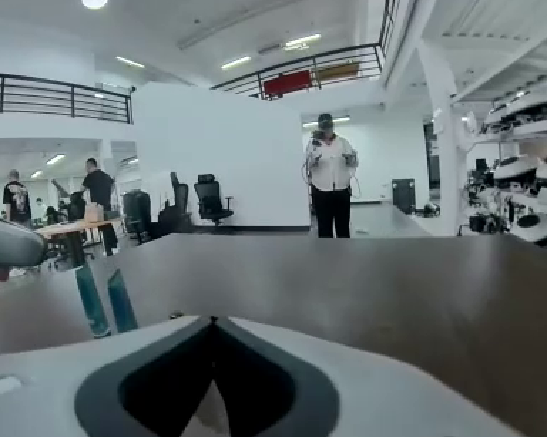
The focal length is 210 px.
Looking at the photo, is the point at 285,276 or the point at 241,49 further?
the point at 241,49

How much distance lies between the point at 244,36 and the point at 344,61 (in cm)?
359.2

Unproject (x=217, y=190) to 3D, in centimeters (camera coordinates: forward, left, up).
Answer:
(382.1, 101.1, 52.4)

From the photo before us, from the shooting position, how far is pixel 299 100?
15.281 ft

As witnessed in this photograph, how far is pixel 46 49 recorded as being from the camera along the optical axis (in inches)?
86.56

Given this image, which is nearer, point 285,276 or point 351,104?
point 285,276

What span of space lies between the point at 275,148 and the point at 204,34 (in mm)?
5150

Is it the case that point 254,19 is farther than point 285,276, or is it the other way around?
point 254,19

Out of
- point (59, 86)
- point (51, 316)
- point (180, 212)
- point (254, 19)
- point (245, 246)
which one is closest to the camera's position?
point (51, 316)

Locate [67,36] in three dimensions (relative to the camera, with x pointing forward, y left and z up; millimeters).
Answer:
(2463, 4225, 4184)

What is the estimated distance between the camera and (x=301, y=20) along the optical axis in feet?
17.80

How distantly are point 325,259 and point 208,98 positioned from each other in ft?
13.43

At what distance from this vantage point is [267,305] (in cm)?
31.7

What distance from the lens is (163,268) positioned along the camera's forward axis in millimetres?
461

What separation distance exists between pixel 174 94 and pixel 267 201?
9.565 feet

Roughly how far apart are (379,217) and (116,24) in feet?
25.36

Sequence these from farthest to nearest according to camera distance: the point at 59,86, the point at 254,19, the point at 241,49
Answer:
the point at 241,49, the point at 254,19, the point at 59,86

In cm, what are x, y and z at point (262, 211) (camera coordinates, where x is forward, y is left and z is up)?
(380.6, 18.1, 12.3)

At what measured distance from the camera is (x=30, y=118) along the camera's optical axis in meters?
2.05

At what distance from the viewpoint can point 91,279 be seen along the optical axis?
0.19 meters

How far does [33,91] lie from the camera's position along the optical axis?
2122mm

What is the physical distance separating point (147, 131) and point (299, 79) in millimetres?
3737

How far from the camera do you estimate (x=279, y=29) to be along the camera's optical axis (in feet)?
18.74
